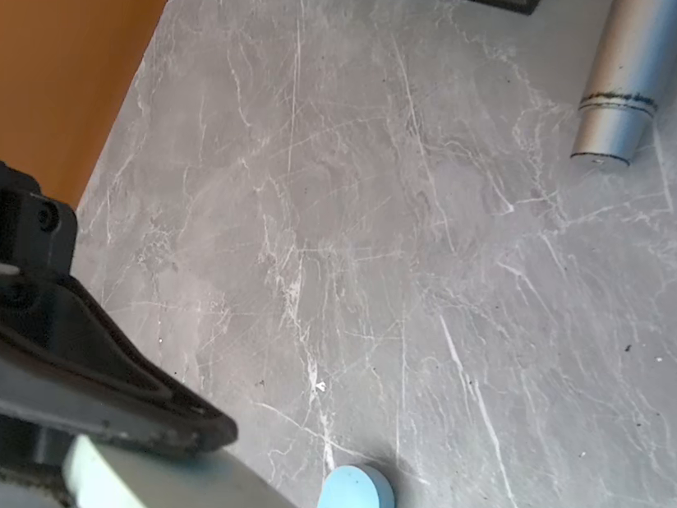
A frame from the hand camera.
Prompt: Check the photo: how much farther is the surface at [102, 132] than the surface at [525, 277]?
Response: ~13 inches

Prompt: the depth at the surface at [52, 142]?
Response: ~24 inches

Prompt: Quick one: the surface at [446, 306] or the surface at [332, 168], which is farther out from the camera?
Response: The surface at [332, 168]

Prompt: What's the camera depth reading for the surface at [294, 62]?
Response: ~18 inches

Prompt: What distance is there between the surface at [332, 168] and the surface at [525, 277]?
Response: ~6 inches

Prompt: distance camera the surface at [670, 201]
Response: ~12 inches

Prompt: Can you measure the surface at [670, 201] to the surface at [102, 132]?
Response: ~23 inches

